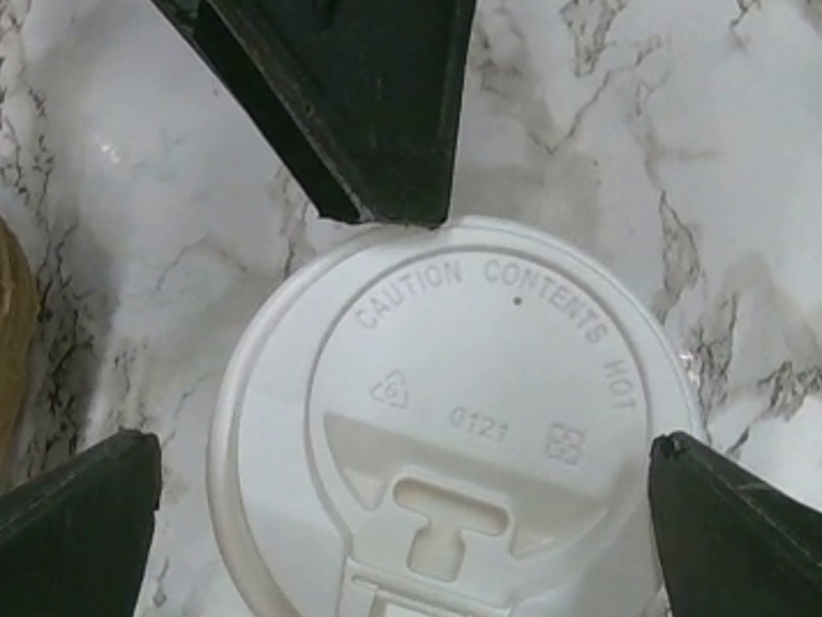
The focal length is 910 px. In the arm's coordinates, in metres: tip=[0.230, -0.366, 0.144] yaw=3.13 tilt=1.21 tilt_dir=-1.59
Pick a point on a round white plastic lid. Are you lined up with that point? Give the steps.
Round white plastic lid: pixel (446, 400)
Going straight down, the gripper lands at: (401, 457)
Offset right in the image ≈ 0.008 m
Offset up in the image ≈ 0.009 m
Image right, in the arm's axes = (cos(yaw), sin(yaw)) = (cos(3.13), sin(3.13)) = (-1.000, 0.012)
Image up, in the arm's axes = (-sin(yaw), cos(yaw)) = (-0.012, -1.000)
Move = offset right * image right + offset up * image up = 0.008 * (-1.000, 0.012) + 0.009 * (-0.012, -1.000) = (-0.008, -0.009) m
Goal = tip + move = (0.230, -0.366) + (-0.008, -0.009) = (0.222, -0.375) m
Length of the move = sqrt((-0.008)^2 + (-0.009)^2) = 0.012 m
Lined up (within 0.02 m)? 0.012 < 0.02, so yes
